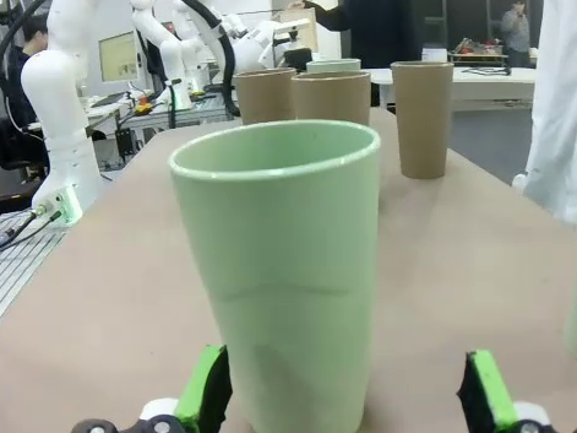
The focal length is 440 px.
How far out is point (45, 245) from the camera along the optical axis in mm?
868

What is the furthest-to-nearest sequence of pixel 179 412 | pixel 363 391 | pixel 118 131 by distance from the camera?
1. pixel 118 131
2. pixel 363 391
3. pixel 179 412

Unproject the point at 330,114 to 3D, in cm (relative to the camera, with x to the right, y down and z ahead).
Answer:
(4.2, -10.5, 44.8)

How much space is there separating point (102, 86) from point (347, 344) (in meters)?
4.07

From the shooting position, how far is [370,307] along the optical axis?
20.0cm

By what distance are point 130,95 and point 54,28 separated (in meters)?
2.38

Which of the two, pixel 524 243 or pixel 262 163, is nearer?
pixel 262 163

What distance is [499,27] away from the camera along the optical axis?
573.3 cm

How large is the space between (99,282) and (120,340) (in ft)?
0.37

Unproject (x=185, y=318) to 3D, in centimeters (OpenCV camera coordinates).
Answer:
(-8.6, 8.4, 35.5)

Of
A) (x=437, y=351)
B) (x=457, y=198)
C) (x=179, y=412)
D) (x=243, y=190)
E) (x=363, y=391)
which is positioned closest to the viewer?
(x=179, y=412)

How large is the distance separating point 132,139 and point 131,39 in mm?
1059

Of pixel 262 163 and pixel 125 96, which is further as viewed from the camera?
pixel 125 96

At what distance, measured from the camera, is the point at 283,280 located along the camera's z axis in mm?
165

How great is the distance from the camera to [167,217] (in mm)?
568

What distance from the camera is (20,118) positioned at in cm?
254.3

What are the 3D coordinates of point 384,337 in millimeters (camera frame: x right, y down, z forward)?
(68, 87, 304)

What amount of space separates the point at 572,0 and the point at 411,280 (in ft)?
1.88

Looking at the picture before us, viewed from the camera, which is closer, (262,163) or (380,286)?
(262,163)

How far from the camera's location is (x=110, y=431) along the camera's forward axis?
84mm

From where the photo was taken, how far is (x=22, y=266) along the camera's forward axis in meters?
0.79

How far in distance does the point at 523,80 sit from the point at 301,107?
1.92 m

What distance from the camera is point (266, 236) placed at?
156 millimetres
